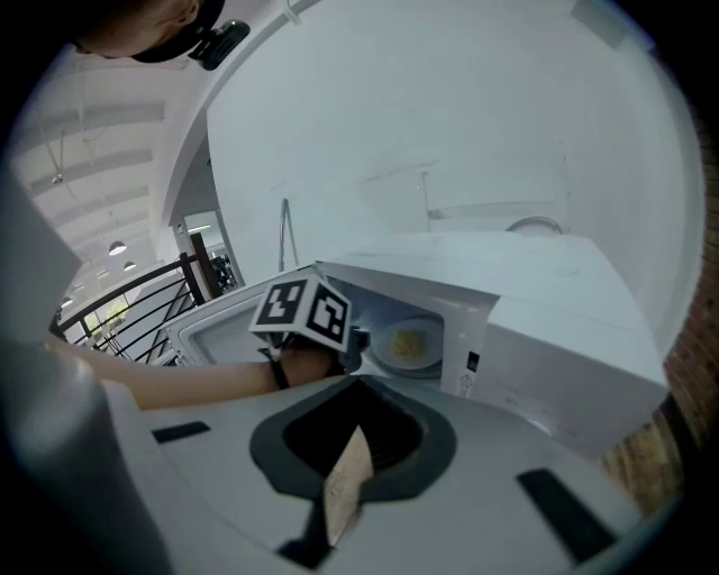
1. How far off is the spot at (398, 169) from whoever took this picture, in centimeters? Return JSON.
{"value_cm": 49.8}
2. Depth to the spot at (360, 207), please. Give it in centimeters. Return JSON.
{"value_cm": 60.8}
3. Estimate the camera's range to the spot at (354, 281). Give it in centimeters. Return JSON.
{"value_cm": 26.3}
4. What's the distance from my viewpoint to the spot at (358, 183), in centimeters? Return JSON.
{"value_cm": 57.1}
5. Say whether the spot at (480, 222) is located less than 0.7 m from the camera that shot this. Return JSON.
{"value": true}
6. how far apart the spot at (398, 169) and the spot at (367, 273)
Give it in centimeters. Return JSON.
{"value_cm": 49.1}
